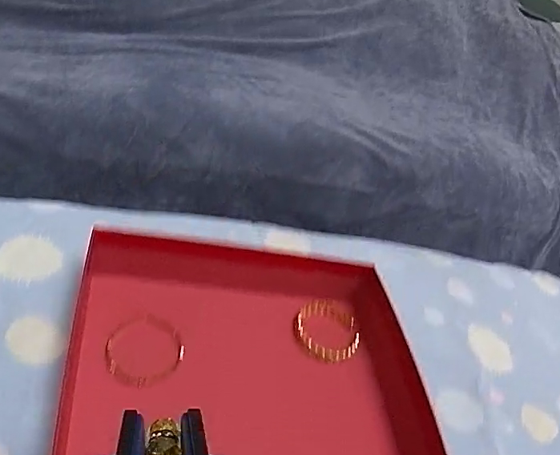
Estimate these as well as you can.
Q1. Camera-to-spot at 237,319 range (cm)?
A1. 39.4 cm.

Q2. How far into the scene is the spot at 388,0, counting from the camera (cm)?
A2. 125.2 cm.

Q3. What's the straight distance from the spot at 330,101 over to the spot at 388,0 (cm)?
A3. 47.1 cm.

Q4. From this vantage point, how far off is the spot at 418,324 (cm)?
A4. 46.8 cm.

